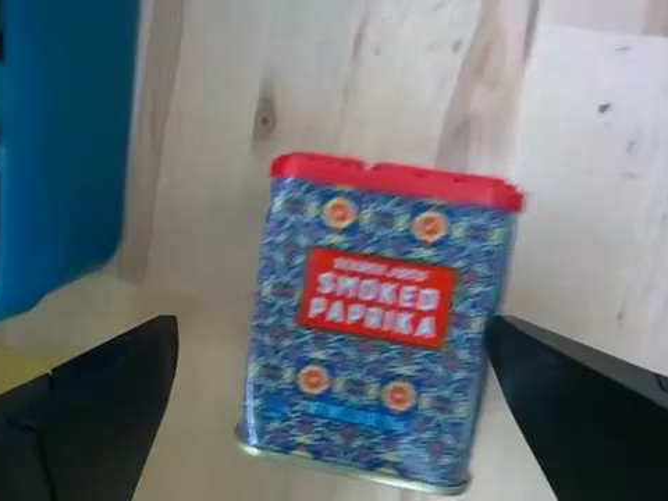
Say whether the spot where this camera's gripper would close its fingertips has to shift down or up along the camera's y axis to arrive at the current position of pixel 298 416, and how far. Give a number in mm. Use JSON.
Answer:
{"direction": "down", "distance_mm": 23}

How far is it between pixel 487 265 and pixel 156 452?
0.142 meters

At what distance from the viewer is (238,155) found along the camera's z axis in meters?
0.160

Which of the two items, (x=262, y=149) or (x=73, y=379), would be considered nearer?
(x=73, y=379)

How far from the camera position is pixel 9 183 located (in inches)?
3.81

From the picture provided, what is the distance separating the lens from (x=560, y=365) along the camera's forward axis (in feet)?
0.281

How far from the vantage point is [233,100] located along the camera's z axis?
159 mm

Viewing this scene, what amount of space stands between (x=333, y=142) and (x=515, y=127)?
0.061 meters

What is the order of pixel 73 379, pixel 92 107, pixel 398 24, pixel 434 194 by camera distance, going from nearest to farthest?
pixel 73 379 → pixel 434 194 → pixel 92 107 → pixel 398 24

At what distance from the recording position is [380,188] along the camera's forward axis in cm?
11.0

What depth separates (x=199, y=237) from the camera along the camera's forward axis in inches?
6.40

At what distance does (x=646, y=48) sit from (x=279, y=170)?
12.9cm

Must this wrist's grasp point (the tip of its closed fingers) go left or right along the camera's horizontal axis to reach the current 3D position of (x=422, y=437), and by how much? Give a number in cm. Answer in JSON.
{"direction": "right", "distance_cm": 2.1}

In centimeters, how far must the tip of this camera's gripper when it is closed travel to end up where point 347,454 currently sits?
3.3

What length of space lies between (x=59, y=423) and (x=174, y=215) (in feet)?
0.370

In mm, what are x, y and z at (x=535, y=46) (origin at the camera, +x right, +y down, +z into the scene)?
(66, -67, 154)

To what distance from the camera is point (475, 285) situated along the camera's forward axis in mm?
112

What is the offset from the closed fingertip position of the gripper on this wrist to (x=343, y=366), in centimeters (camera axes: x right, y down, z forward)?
(0.1, 0.9, 0.4)

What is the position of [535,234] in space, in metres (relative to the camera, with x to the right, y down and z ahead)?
(0.067, -0.005, 0.158)

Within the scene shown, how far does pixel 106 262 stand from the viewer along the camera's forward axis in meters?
0.160

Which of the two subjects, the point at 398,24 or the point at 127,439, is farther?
the point at 398,24

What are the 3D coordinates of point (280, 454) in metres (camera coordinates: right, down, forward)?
(-0.014, 0.053, 0.116)

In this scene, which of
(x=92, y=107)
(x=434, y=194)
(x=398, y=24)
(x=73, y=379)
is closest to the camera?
(x=73, y=379)

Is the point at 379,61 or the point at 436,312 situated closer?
the point at 436,312

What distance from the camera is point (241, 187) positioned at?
161 millimetres

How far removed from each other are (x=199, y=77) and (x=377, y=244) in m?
0.097

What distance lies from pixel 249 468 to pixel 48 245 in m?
0.109
